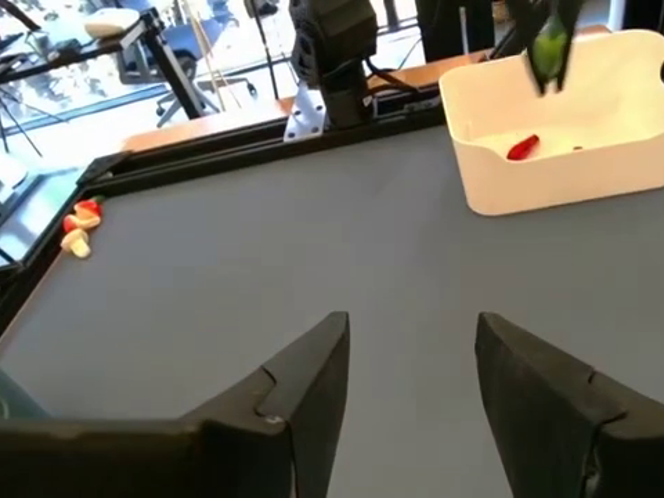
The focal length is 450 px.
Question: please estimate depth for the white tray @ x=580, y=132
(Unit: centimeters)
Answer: 41.9 cm.

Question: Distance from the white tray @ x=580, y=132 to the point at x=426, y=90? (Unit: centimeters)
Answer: 18.2 cm.

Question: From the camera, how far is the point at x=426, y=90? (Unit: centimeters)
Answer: 52.2 cm.

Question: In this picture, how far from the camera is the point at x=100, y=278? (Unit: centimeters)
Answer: 48.0 cm.

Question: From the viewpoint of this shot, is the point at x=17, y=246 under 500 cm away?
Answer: Yes.

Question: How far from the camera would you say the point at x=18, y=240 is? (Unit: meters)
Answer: 2.365 m.

